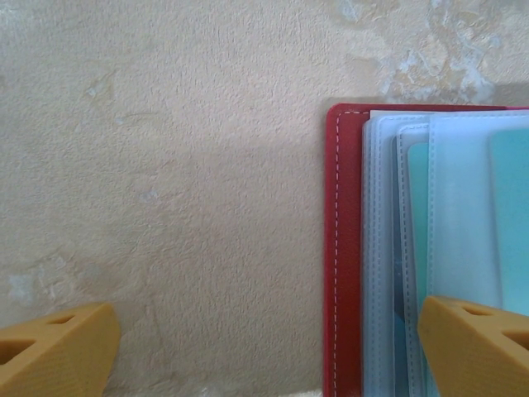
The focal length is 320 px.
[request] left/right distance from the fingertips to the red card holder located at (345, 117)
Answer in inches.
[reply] right 1.0 in
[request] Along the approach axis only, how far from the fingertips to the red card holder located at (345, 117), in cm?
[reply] 3.6 cm
